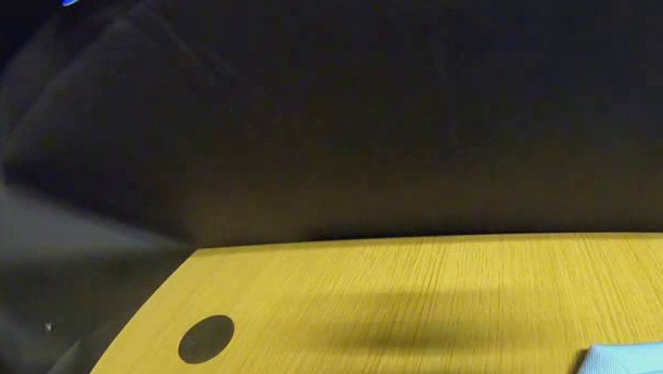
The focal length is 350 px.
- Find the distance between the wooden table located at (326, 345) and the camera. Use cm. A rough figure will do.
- approximately 19 cm
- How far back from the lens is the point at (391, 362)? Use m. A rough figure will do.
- approximately 0.16 m
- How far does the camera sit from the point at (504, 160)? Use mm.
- approximately 191 mm
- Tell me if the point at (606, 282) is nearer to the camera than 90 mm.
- nope
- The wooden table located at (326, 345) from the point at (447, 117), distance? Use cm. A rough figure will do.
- approximately 17 cm
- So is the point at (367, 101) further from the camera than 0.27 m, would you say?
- nope
